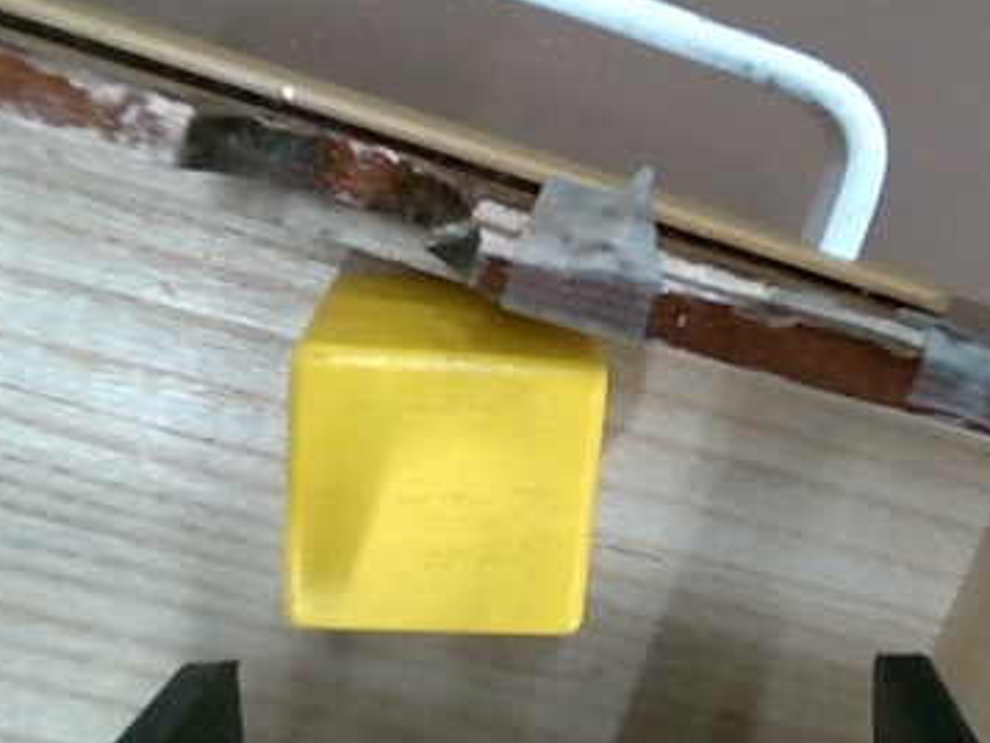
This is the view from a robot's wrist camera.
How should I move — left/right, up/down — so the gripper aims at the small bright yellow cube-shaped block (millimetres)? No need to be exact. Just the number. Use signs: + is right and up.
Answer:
[-17, +40]
